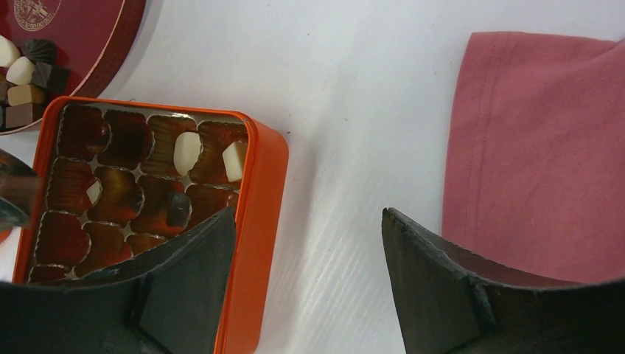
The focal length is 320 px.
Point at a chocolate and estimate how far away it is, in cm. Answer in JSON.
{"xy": [51, 75], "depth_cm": 30.2}
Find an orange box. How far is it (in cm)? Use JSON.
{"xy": [267, 150], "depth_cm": 20.7}
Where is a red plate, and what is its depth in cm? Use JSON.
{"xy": [90, 26], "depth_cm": 31.1}
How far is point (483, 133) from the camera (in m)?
0.205
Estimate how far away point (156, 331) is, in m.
0.072
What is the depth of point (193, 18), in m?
0.281
